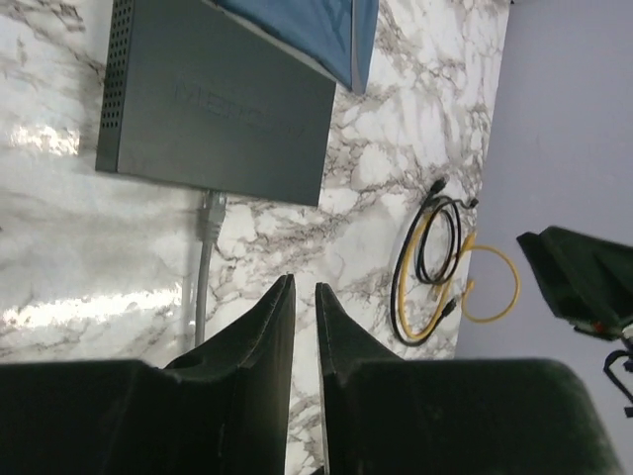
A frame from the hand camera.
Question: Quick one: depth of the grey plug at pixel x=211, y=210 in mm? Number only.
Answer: 242

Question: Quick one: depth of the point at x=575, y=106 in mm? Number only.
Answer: 661

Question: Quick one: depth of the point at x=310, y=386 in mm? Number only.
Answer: 384

